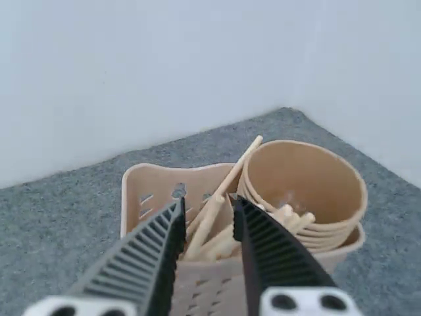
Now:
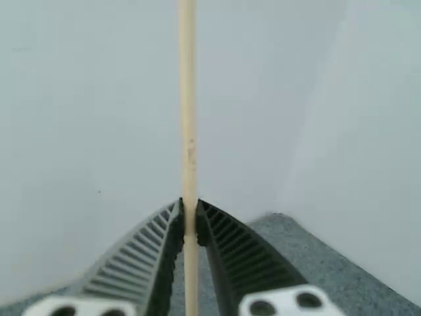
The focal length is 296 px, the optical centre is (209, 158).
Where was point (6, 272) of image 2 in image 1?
[29, 149]
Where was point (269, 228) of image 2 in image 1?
[278, 121]
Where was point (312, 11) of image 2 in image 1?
out of view
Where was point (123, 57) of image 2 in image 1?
out of view
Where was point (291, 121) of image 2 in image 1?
[306, 0]
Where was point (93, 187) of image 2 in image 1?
[98, 66]
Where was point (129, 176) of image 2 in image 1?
[134, 56]
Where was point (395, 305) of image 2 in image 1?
[396, 185]
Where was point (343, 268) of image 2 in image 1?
[348, 154]
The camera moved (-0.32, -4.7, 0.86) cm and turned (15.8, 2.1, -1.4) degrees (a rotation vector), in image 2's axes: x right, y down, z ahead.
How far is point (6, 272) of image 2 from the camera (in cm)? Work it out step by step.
Match in image 1: (29, 149)
Lens distortion: small
With the camera's turn undone = (29, 149) rotated by (-15.8, -2.1, 1.4) degrees = (8, 228)
Shift in y = 228 - 272 = -44 px
Pixels from centre = 228 - 158 = 70 px
Depth = (focal length · move down - pixels from centre · move ahead) / shift = (296 · (-4.7) - 70 · 0.86) / (-44) = (-1391.2 - 60.2) / (-44) = -1451.4 / (-44) = 33.0 cm
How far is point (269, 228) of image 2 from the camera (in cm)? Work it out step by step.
Match in image 1: (278, 121)
Lens distortion: small
With the camera's turn undone = (278, 121) rotated by (-15.8, -2.1, 1.4) degrees = (267, 205)
Shift in y = 205 - 228 = -23 px
Pixels from centre = 205 - 158 = 47 px
Depth = (focal length · move down - pixels from centre · move ahead) / shift = (296 · (-4.7) - 47 · 0.86) / (-23) = (-1391.2 - 40.42) / (-23) = -1431.62 / (-23) = 62.2 cm
